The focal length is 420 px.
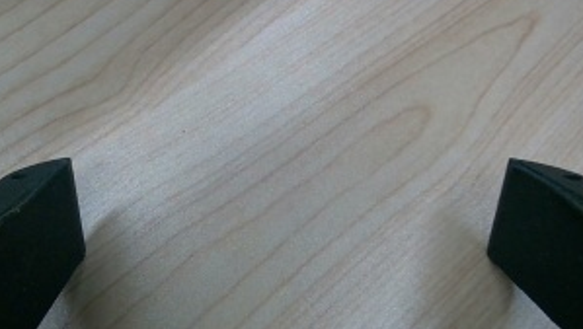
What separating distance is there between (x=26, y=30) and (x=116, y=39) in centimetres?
1.9

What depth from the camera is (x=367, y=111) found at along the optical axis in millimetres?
79

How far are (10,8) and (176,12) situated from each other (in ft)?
0.113

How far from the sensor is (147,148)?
0.071 meters

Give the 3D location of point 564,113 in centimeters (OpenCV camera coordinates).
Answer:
(4.9, -0.9, 8.2)

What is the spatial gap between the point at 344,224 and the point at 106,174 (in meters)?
0.040

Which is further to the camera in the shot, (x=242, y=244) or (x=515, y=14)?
(x=515, y=14)

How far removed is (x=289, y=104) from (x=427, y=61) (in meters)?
0.029

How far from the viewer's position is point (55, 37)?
8.0 centimetres

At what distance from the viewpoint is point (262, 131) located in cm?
7.5

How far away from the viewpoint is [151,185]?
0.069 m

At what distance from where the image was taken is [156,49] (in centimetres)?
8.1

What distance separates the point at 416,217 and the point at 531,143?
0.026m

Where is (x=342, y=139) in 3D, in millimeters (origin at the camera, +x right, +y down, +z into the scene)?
(9, -4, 76)

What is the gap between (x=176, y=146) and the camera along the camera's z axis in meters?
0.072

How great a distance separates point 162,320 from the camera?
0.060m

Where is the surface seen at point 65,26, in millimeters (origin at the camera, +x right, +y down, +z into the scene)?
(-46, -28, 81)

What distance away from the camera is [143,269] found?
0.063 metres

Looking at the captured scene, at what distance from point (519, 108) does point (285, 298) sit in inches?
2.18
